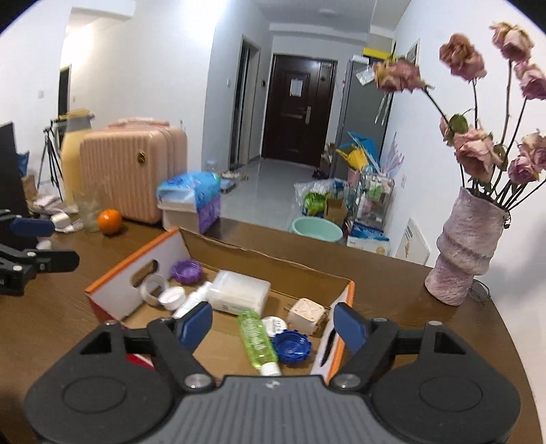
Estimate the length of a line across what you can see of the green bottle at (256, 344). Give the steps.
Physical size ≈ 3.3 cm
Edges: (245, 349), (269, 339)
Size in the image = √((269 − 245)² + (349 − 339)²) = 26 px
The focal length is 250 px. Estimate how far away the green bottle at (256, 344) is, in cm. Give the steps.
Distance from the camera = focal length × physical size ÷ size in the image = 250 × 3.3 ÷ 26 = 31.7 cm
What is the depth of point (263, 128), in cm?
430.7
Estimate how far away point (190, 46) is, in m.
1.992
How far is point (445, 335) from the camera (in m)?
0.074
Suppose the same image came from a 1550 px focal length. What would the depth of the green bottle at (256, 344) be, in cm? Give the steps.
Distance from the camera = focal length × physical size ÷ size in the image = 1550 × 3.3 ÷ 26 = 196.7 cm
